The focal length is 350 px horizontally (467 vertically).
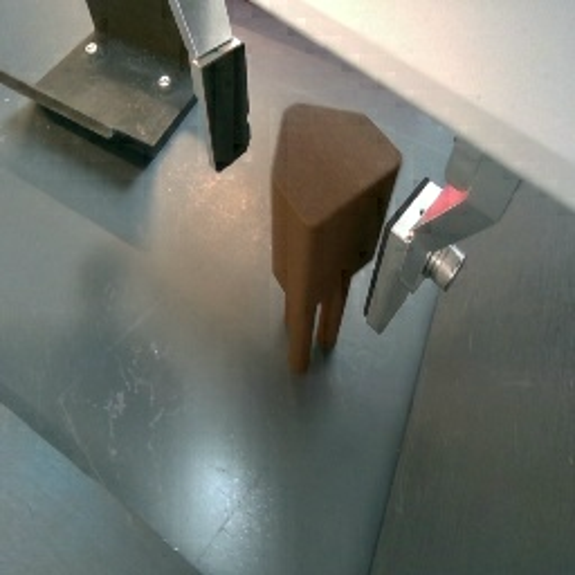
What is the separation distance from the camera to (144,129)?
258 mm

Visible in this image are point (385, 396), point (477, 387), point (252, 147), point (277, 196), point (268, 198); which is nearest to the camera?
point (277, 196)

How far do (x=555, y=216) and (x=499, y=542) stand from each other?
0.397 ft

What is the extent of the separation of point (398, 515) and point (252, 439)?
0.07 meters

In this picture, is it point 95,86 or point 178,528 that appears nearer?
point 178,528

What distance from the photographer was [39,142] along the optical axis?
10.29 inches

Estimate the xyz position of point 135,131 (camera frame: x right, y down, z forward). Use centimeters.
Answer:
(-10.7, -8.6, 25.6)

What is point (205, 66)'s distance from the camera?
131 millimetres

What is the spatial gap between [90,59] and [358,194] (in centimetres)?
28.7

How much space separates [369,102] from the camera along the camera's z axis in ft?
0.93

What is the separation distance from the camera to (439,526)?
134 mm

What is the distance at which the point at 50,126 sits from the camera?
0.27m

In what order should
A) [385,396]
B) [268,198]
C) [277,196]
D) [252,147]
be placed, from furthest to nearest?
[252,147] > [268,198] > [385,396] > [277,196]

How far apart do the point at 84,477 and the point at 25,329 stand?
3.38 inches

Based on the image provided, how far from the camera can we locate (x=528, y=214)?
7.20 inches

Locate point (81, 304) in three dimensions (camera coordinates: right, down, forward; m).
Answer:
(-0.117, 0.007, 0.205)

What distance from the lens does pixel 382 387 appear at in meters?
0.19

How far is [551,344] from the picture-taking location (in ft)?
0.46

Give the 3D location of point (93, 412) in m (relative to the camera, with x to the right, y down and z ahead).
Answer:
(-0.097, 0.048, 0.179)

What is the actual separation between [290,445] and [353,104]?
0.21 meters

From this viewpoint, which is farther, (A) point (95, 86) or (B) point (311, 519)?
(A) point (95, 86)

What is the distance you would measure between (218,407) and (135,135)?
16.6 cm

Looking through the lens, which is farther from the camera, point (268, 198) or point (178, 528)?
point (268, 198)
